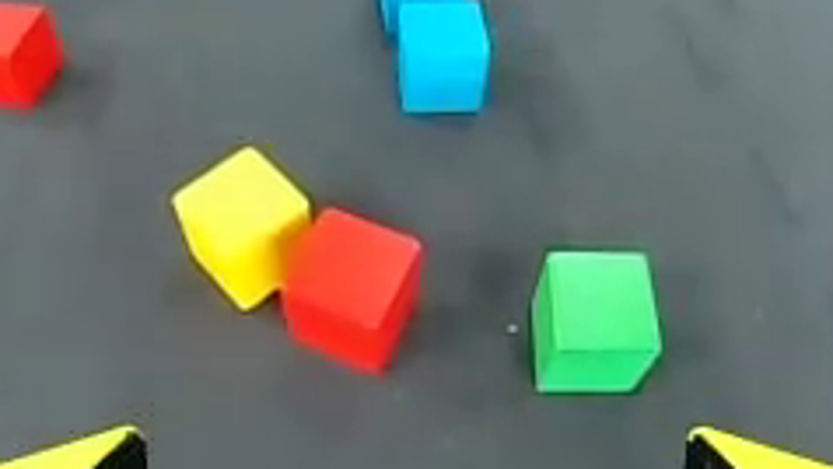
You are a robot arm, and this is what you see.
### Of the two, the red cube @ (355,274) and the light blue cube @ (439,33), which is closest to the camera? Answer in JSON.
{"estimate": "red cube"}

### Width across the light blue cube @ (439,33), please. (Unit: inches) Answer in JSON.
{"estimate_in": 1.2}

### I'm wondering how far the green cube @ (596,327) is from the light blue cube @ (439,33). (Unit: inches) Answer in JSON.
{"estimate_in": 4.8}

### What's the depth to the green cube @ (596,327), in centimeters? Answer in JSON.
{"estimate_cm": 19.0}

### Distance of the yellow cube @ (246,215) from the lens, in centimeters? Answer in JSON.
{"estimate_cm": 20.5}

